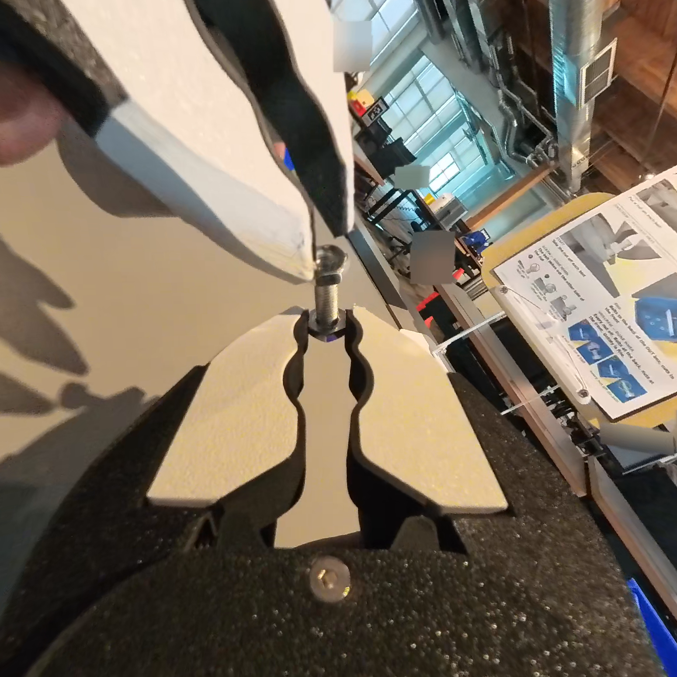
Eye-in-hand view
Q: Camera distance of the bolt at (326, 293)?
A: 0.116 m.
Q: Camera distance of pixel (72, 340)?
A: 0.175 m.
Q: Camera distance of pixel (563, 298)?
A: 0.564 m.
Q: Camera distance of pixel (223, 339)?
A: 0.260 m.
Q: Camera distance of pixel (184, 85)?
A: 0.062 m.
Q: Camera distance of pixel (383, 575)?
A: 0.050 m.
